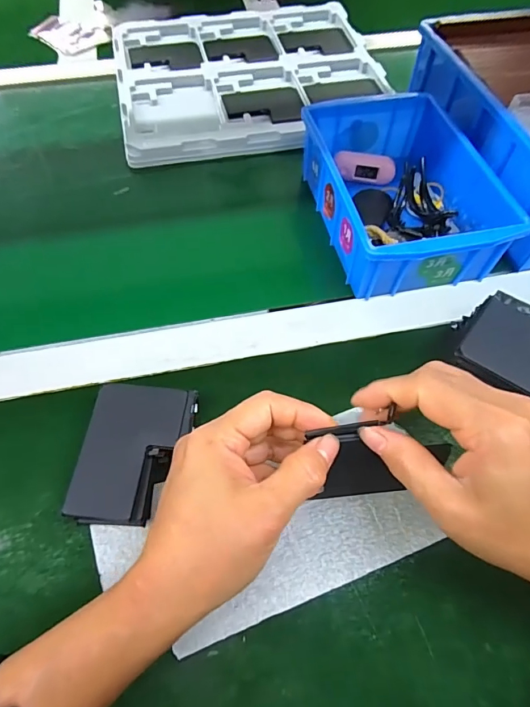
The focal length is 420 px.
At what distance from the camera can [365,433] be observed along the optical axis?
0.225 metres

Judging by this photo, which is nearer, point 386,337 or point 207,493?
point 207,493

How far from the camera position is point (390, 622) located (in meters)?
0.236

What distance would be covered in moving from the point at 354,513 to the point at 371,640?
69mm

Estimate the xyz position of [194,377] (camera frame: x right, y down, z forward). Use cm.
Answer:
(-5.3, 1.9, 31.7)

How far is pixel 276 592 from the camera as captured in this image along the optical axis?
242mm

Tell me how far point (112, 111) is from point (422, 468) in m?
0.508

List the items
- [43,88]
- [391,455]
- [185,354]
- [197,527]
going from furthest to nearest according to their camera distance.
[43,88] → [185,354] → [391,455] → [197,527]

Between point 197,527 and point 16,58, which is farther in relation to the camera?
point 16,58

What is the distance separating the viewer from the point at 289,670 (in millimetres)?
221

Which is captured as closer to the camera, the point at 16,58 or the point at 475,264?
the point at 475,264

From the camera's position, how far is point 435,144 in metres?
0.418

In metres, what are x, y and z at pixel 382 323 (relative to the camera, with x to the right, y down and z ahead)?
(0.096, -0.023, 0.349)

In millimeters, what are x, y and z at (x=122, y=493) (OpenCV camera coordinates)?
(-86, 85, 250)

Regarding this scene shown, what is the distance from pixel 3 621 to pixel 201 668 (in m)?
0.118

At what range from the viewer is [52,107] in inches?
19.65

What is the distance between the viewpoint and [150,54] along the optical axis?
0.544 meters

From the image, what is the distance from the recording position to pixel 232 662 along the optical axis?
0.223m

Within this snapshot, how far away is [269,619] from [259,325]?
0.207m

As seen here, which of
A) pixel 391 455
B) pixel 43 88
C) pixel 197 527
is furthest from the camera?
pixel 43 88

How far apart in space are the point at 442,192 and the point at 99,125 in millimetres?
376

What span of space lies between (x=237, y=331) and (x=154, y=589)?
206 millimetres

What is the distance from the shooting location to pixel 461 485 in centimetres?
19.5
